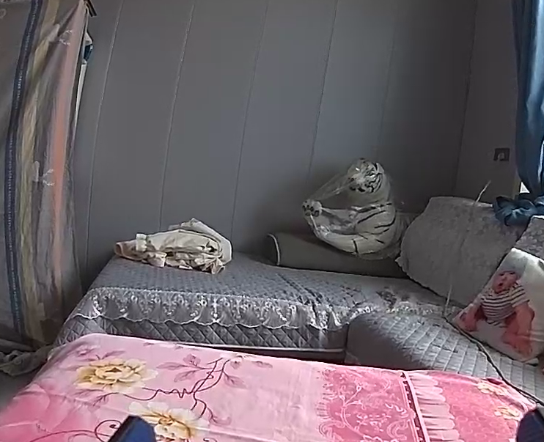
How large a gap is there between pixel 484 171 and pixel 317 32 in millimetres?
1281

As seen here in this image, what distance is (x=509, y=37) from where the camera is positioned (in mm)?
2312

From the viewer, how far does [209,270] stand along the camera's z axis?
192.7 centimetres

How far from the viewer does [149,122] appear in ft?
7.686

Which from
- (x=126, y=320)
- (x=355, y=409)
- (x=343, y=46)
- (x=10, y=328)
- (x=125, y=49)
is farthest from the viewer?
(x=343, y=46)

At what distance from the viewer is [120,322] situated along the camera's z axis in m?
1.427

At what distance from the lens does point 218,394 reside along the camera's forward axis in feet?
1.858

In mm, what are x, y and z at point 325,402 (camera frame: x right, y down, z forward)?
(68, 243, 568)

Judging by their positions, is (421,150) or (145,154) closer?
(145,154)

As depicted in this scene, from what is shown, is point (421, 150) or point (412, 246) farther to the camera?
point (421, 150)

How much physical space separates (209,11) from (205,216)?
116.3 cm

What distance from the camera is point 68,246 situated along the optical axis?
194.9cm

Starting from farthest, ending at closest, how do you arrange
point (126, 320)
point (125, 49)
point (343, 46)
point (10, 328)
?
point (343, 46)
point (125, 49)
point (10, 328)
point (126, 320)

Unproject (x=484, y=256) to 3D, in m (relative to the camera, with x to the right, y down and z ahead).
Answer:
(0.926, 0.136, 1.821)

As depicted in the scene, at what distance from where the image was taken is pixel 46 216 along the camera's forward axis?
178.2 centimetres

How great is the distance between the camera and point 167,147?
2.378 metres

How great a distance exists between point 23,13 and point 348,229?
6.443 ft

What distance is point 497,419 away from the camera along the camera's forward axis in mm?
520

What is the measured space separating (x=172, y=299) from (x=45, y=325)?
77.8 centimetres

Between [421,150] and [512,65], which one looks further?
[421,150]

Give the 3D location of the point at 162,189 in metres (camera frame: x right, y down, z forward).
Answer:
(-0.593, -0.180, 2.393)

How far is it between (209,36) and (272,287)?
1.463 m

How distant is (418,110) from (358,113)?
408 mm
